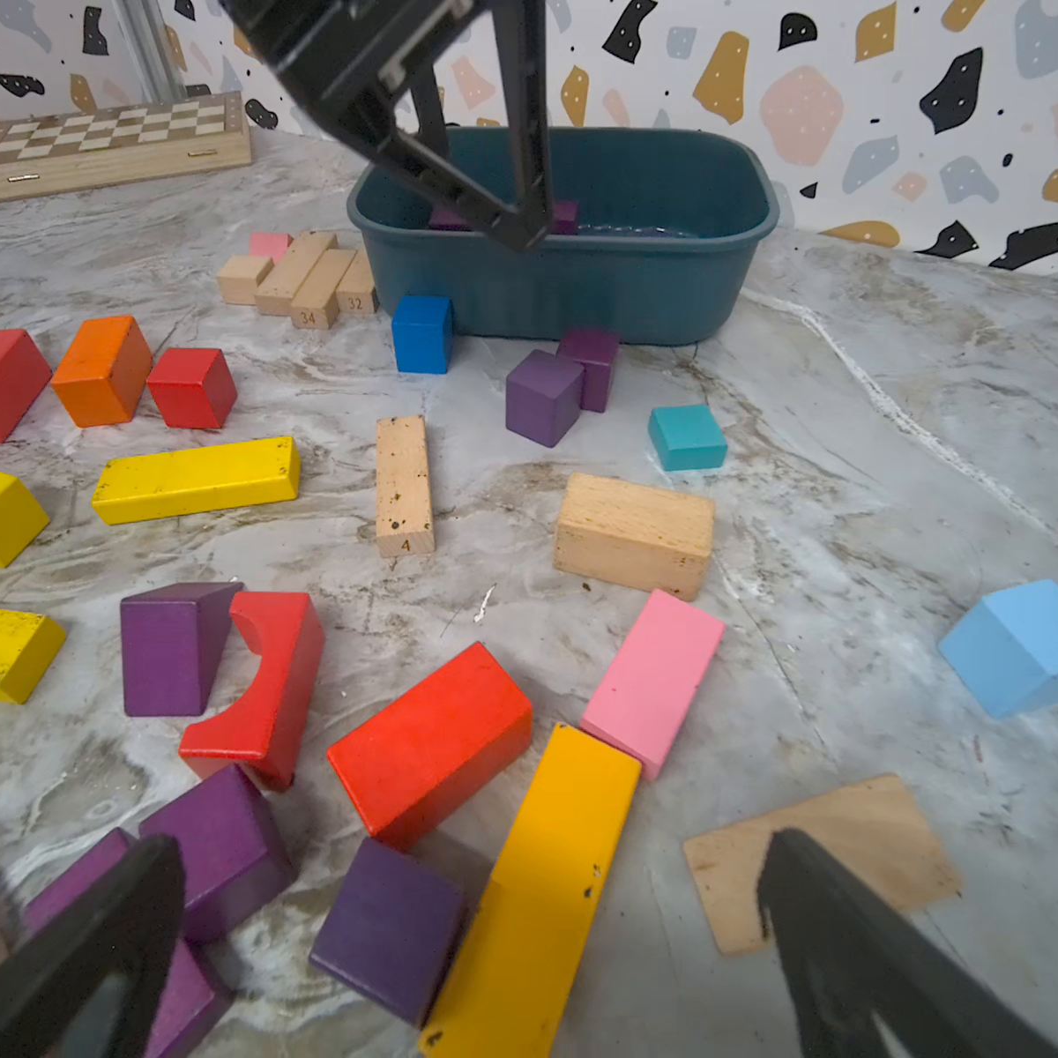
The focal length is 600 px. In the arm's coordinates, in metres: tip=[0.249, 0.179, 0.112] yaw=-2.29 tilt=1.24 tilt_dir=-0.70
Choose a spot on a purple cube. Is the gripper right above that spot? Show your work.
Purple cube: pixel (385, 942)
Going straight down, the gripper lands at: (495, 973)
Gap right in the picture ≈ -0.027 m
Gap up in the picture ≈ 0.003 m
Picture right, in the arm's axes = (cos(yaw), sin(yaw)) = (cos(-2.29), sin(-2.29)) = (-0.659, -0.752)
Picture up, in the arm's axes = (-sin(yaw), cos(yaw)) = (0.752, -0.659)
Move = gap right × picture right + gap up × picture up = -0.027 × (-0.659, -0.752) + 0.003 × (0.752, -0.659) = (0.020, 0.018) m
Target = tip + move = (0.249, 0.179) + (0.020, 0.018) = (0.269, 0.197) m
Distance to move = √(0.020² + 0.018²) = 0.027 m
Lined up (within 0.02 m)? 0.027 ≥ 0.02, so no
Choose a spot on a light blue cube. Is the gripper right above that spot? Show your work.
Light blue cube: pixel (1026, 648)
Going straight down, the gripper lands at: (495, 973)
Gap right in the picture ≈ 0.172 m
Gap up in the picture ≈ 0.079 m
Picture right, in the arm's axes = (cos(yaw), sin(yaw)) = (cos(-2.29), sin(-2.29)) = (-0.659, -0.752)
Picture up, in the arm's axes = (-sin(yaw), cos(yaw)) = (0.752, -0.659)
Move = gap right × picture right + gap up × picture up = 0.172 × (-0.659, -0.752) + 0.079 × (0.752, -0.659) = (-0.054, -0.181) m
Target = tip + move = (0.249, 0.179) + (-0.054, -0.181) = (0.195, -0.002) m
Distance to move = √((-0.054)² + (-0.181)²) = 0.189 m
Lined up (within 0.02 m)? 0.189 ≥ 0.02, so no
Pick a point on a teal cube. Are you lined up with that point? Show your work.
Teal cube: pixel (685, 431)
Going straight down, the gripper lands at: (495, 973)
Gap right in the picture ≈ 0.093 m
Gap up in the picture ≈ 0.201 m
Picture right, in the arm's axes = (cos(yaw), sin(yaw)) = (cos(-2.29), sin(-2.29)) = (-0.659, -0.752)
Picture up, in the arm's axes = (-sin(yaw), cos(yaw)) = (0.752, -0.659)
Move = gap right × picture right + gap up × picture up = 0.093 × (-0.659, -0.752) + 0.201 × (0.752, -0.659) = (0.090, -0.202) m
Target = tip + move = (0.249, 0.179) + (0.090, -0.202) = (0.339, -0.023) m
Distance to move = √(0.090² + (-0.202)²) = 0.221 m
Lined up (within 0.02 m)? 0.221 ≥ 0.02, so no
